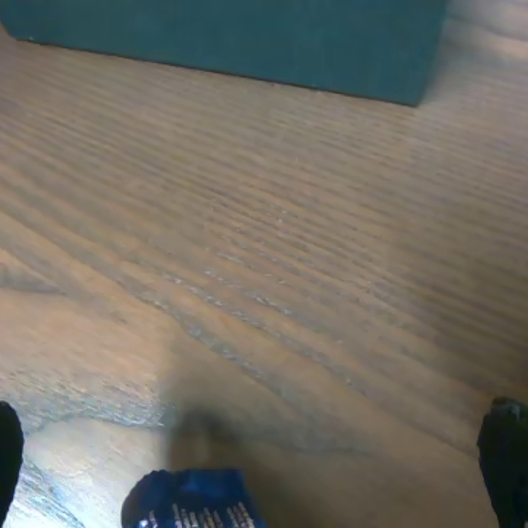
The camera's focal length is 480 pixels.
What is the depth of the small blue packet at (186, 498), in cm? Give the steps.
Real size: about 3.1 cm
Edge pixels: (128, 498), (250, 498)
Apparent size = 250 - 128 = 122 px
Depth = focal length * real size / apparent size = 480 * 3.1 / 122 = 12.2 cm
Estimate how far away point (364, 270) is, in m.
0.167
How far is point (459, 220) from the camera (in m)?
0.174
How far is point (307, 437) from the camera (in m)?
0.142
